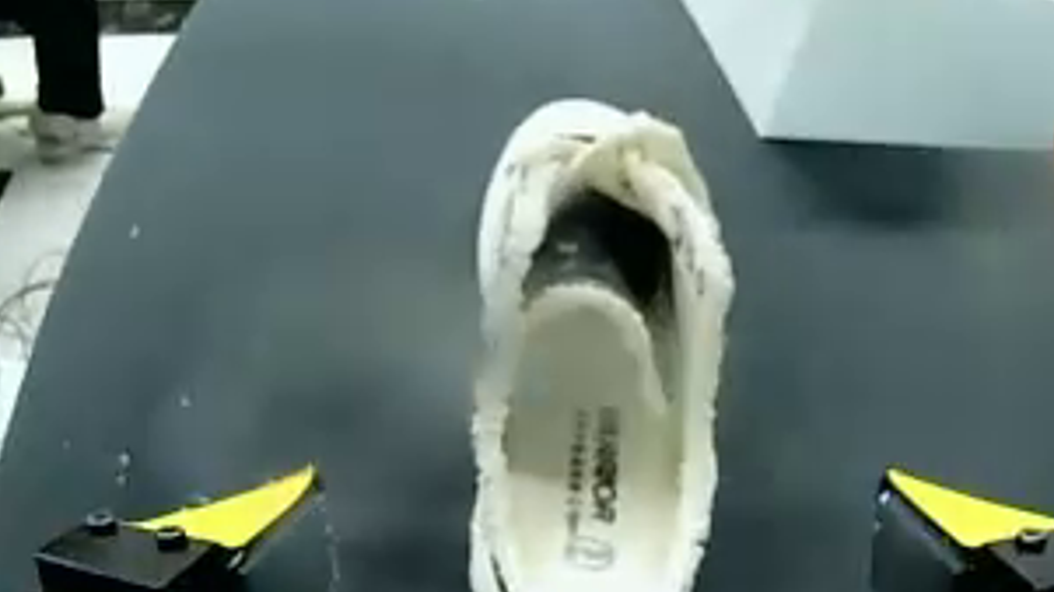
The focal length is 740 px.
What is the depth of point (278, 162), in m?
0.363
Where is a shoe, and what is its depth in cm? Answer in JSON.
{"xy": [600, 257], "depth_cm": 26.1}
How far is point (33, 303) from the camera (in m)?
0.981
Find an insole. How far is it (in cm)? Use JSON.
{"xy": [586, 562], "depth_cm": 22.5}
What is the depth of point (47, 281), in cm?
101.6
